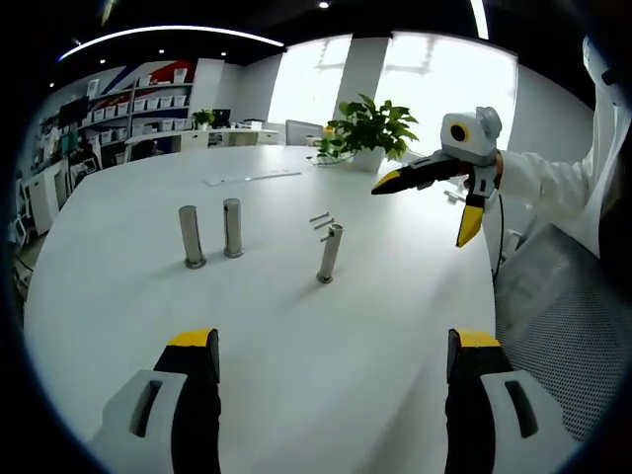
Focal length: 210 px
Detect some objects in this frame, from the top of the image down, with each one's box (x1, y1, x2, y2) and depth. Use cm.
1. green potted plant: [318, 94, 418, 173]; 79.7 cm
2. white storage bin: [174, 95, 187, 107]; 297.1 cm
3. green potted plant: [192, 109, 214, 130]; 231.5 cm
4. gray mesh chair: [285, 119, 324, 146]; 159.3 cm
5. metal cylinder: [223, 198, 243, 258]; 22.1 cm
6. metal cylinder: [179, 205, 206, 269]; 19.1 cm
7. metal cylinder: [317, 223, 344, 283]; 20.6 cm

